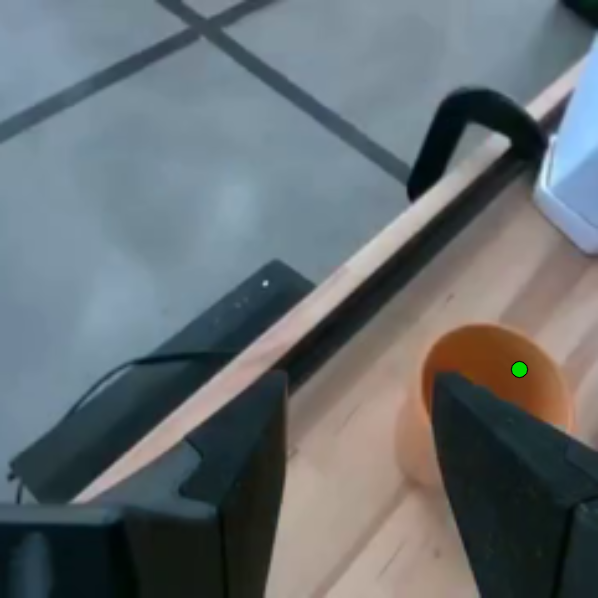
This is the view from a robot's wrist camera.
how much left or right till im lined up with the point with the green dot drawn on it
right: 9.4 centimetres
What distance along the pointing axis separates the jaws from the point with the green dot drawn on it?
15.5 centimetres
